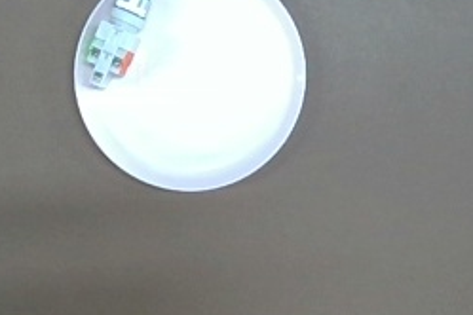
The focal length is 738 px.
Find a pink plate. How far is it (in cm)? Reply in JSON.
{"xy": [215, 106], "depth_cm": 59.9}
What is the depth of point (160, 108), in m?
0.600
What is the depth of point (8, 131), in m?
0.609
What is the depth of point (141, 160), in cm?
60.0
